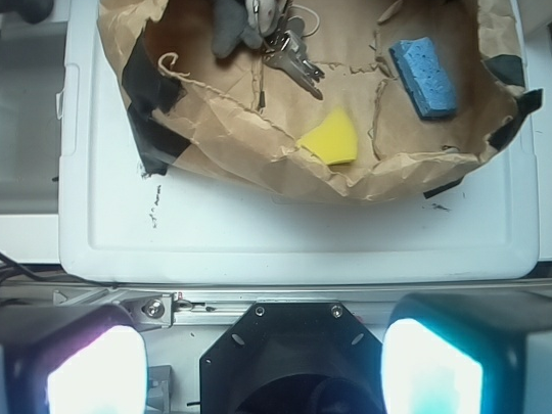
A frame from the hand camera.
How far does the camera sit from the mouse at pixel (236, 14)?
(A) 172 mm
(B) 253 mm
B
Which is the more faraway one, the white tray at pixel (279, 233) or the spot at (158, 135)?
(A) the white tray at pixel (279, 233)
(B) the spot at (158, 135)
A
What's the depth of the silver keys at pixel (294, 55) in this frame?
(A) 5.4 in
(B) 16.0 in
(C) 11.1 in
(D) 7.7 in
C
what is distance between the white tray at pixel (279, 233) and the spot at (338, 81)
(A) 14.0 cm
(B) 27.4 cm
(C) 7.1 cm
A
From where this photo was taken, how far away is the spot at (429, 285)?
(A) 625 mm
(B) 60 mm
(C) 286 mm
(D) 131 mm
C
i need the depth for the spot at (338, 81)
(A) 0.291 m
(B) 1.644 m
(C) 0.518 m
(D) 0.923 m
A
